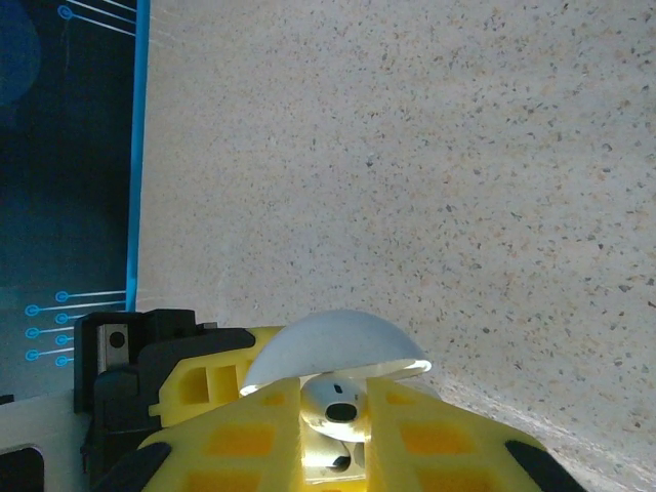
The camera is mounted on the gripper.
**What's the distance between the point at (x=55, y=105) and the point at (x=337, y=423) (millimetres)? Number only.**
703

**The point at (x=337, y=423) is how far from the camera (millimetres)? Number only.**
86

**how far apart the point at (x=214, y=450) and the point at (x=522, y=144)
Use millimetres. Number only.**
209

**How far back from the lens is the point at (x=85, y=320) (millimetres)? Number only.**
145

**Report the depth value at the point at (x=522, y=144). Use millimetres. Number only.**
211

**Check whether the distance from the camera to the point at (x=173, y=75) exceeds 1000 mm.**
No

**Of the point at (x=214, y=450) and the point at (x=55, y=105), which is a longer way from the camera?**
point at (x=55, y=105)

**Tell me the distance from the viewpoint to the point at (x=203, y=205). Use millimetres. Number only.**
471

